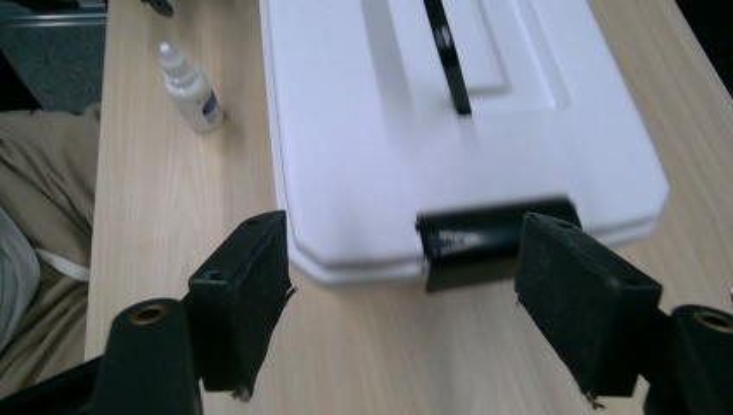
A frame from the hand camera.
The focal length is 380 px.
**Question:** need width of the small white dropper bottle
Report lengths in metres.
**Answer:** 0.026 m

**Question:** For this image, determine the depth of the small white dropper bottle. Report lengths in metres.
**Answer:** 0.270 m

